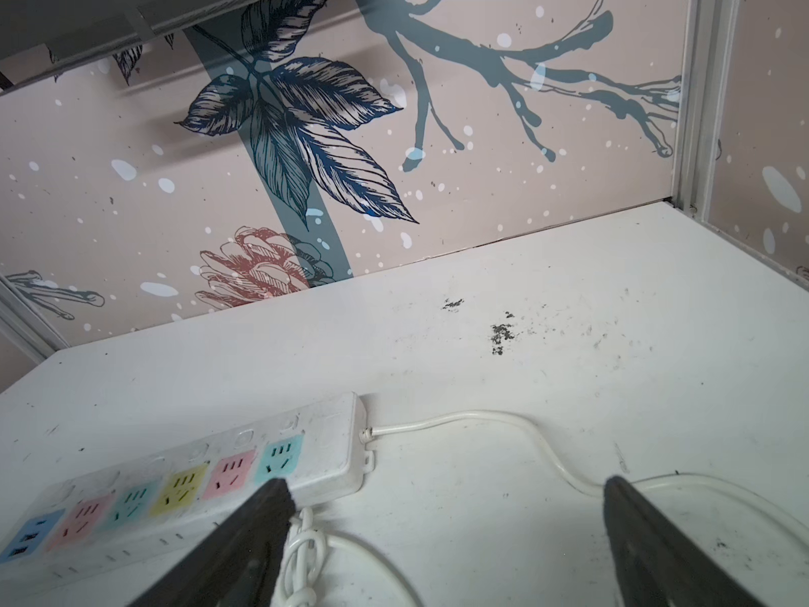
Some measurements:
How much more must the gripper move forward for its fingers to be level with the strip located at (x=330, y=462)? 117 mm
Does reaching the strip located at (x=330, y=462) mean moving the hand left or right? left
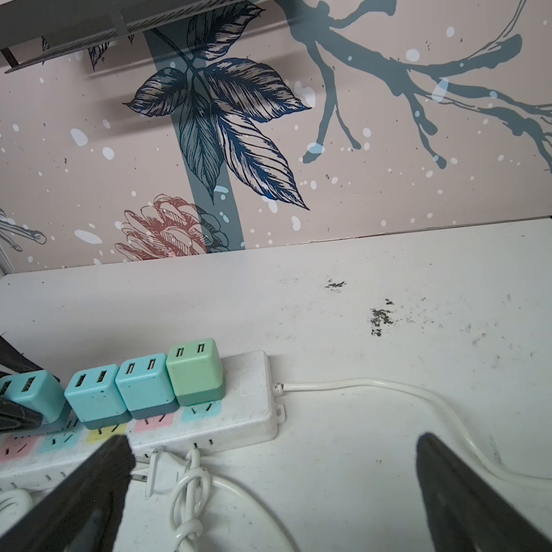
How much more must the gripper move forward for its fingers to be level with the long white power strip located at (x=248, y=397)? 134 mm
Does reaching the long white power strip located at (x=248, y=397) mean moving the hand left or right? left
